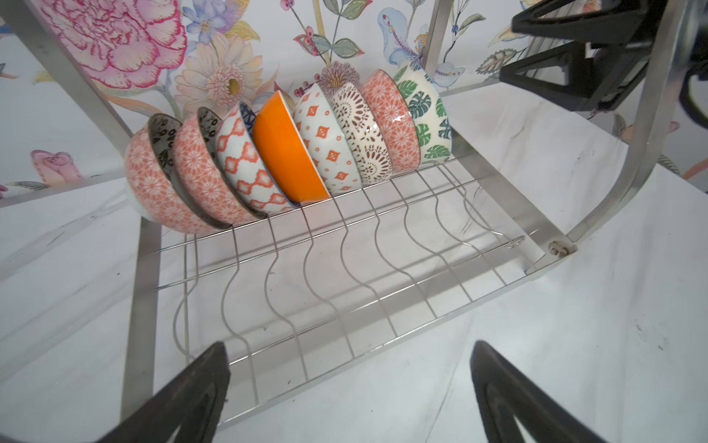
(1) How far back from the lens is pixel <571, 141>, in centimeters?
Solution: Depth: 41.3 centimeters.
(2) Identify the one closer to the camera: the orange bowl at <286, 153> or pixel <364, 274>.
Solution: The closer one is the orange bowl at <286, 153>.
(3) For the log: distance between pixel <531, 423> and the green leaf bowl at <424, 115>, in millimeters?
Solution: Somewhere around 239 millimeters.
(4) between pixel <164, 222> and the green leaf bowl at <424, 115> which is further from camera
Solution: The green leaf bowl at <424, 115> is more distant.
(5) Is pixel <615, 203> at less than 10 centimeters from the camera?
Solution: no
